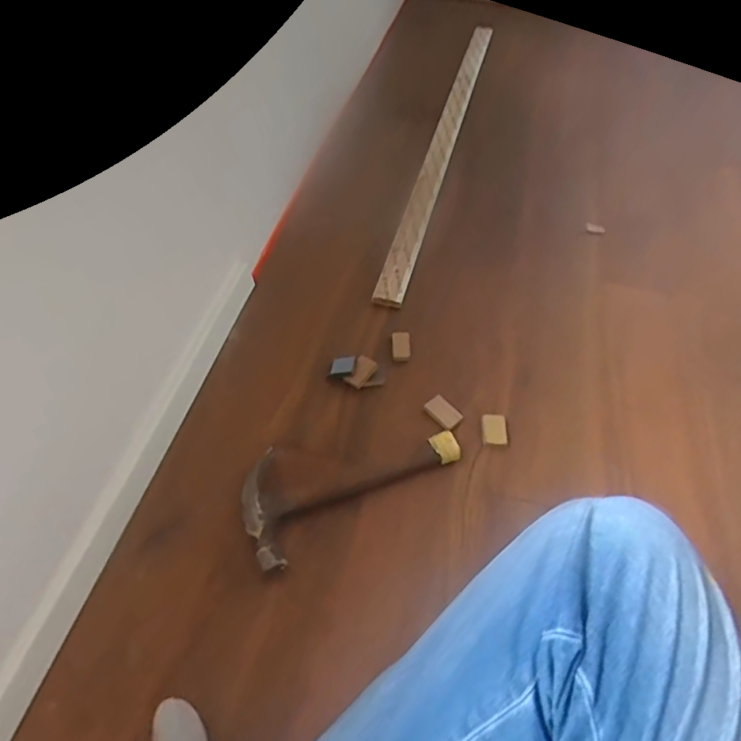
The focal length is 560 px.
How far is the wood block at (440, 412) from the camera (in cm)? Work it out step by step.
Edges: (429, 400), (457, 426)
Physical span ≈ 5.3 cm
Apparent span = √((457 - 429)² + (426 - 400)²) = 38 px
Distance from the camera = focal length · physical span / apparent span = 560 · 5.3 / 38 = 78.1 cm
